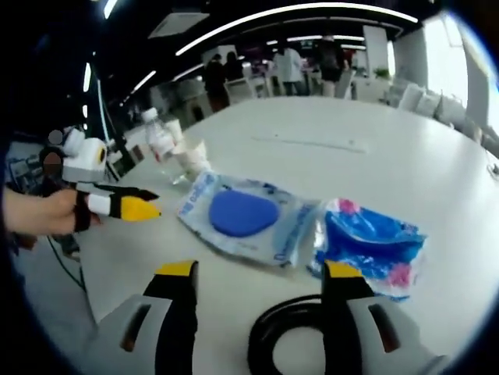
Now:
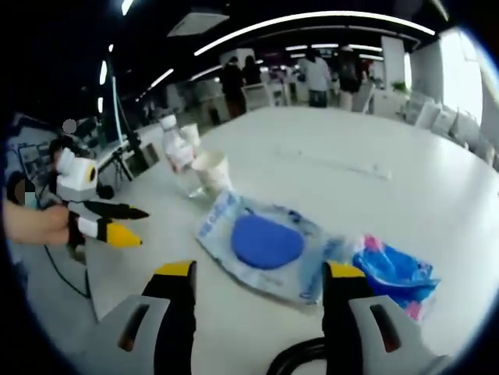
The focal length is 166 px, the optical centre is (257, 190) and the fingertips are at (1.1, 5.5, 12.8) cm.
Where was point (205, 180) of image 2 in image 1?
[185, 163]
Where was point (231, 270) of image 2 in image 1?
[209, 240]
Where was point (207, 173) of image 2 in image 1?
[186, 156]
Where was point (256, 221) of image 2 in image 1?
[233, 196]
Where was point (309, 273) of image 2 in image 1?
[283, 236]
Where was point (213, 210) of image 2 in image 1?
[193, 190]
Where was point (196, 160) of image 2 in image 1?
[176, 147]
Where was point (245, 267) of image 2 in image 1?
[222, 236]
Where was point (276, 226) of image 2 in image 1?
[252, 198]
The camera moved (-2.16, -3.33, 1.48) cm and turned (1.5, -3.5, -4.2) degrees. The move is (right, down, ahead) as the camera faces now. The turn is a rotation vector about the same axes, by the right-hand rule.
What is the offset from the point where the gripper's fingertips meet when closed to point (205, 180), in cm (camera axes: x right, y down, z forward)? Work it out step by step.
In image 1: (185, 163)
Lens distortion: too large to triangulate
Depth ≈ 26.9 cm
Right of the camera ≈ -8.7 cm
Down from the camera ≈ -1.6 cm
Offset = (right, down, depth) - fingertips = (-8.7, -1.6, 26.9) - (1.1, 5.5, 12.8) = (-9.8, -7.1, 14.1) cm
If I closed now, would that point be between the fingertips? no
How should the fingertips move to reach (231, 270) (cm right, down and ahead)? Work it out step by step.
In image 1: (209, 240)
Lens distortion: too large to triangulate
Depth ≈ 18.2 cm
Right of the camera ≈ -3.0 cm
Down from the camera ≈ 9.7 cm
Offset = (right, down, depth) - fingertips = (-3.0, 9.7, 18.2) - (1.1, 5.5, 12.8) = (-4.1, 4.2, 5.4) cm
If I closed now, would that point be between the fingertips? no
